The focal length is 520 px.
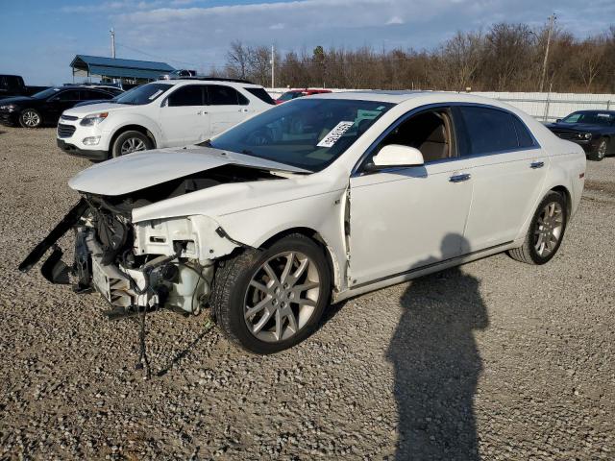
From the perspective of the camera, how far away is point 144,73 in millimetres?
46031

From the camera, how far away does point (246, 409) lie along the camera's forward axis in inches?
115

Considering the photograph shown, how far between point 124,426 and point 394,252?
2140 millimetres

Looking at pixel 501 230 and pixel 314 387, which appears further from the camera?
pixel 501 230

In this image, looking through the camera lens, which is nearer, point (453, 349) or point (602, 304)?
point (453, 349)

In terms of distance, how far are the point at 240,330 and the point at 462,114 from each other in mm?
2623

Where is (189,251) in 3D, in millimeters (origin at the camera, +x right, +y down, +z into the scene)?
(-716, 126, 3162)

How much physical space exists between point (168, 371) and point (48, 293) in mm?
1662

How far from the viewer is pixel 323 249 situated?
11.5 ft

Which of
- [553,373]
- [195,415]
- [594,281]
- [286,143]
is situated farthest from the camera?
[594,281]

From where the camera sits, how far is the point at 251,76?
6269 cm

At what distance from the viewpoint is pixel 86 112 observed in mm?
10047

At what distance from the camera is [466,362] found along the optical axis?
348 centimetres

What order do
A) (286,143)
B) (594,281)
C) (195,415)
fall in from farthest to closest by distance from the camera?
(594,281)
(286,143)
(195,415)

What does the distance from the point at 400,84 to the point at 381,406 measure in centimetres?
5206

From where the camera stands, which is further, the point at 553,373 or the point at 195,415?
the point at 553,373

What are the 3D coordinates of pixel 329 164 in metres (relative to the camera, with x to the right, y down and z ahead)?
(0.15, -0.45, 3.55)

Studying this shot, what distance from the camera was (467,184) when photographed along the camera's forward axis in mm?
4195

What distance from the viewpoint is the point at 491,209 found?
14.7 ft

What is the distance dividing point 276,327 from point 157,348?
0.83 m

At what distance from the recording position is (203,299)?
3.32m

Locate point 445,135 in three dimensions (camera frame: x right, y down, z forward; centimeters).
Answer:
(115, -79, 435)

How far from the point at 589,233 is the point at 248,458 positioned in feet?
19.2
